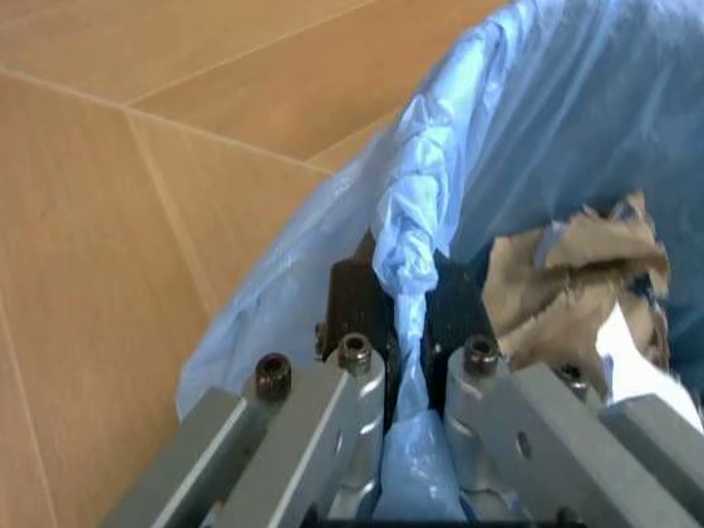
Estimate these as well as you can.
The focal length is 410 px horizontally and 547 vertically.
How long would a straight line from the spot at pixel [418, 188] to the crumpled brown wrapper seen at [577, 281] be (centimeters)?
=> 14.6 cm.
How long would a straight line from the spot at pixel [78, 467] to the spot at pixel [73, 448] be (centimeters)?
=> 1.2 cm.
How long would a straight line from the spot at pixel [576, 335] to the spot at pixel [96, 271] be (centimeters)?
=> 37.5 cm.
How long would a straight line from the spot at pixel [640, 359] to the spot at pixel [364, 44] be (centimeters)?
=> 44.2 cm.
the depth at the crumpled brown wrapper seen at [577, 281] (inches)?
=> 8.4 in.
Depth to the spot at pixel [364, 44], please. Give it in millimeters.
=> 530 mm.
